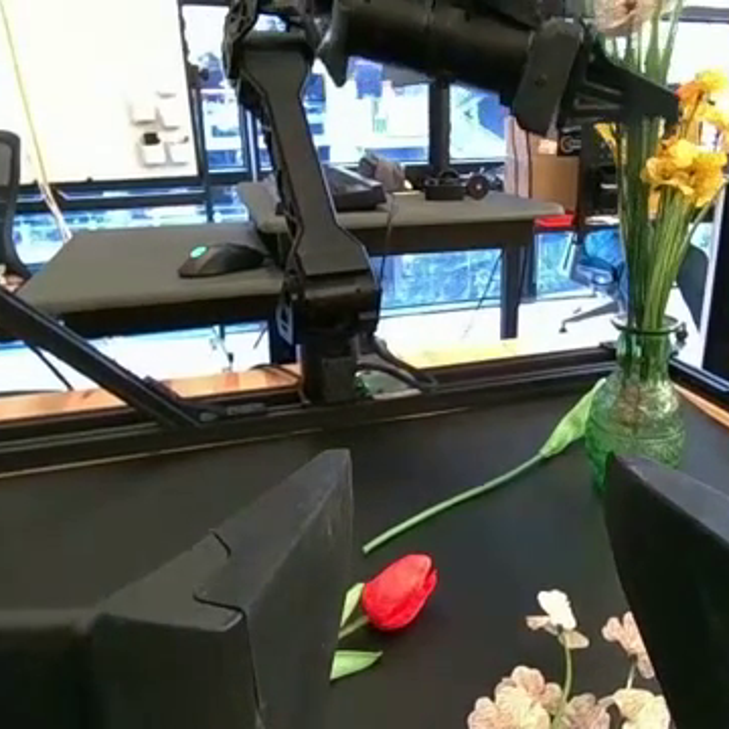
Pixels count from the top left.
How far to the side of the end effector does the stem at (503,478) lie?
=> Right by 4.3cm
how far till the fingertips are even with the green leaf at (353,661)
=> 16.9cm
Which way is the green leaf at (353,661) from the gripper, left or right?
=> Left
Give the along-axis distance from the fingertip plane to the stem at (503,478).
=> 35.5cm
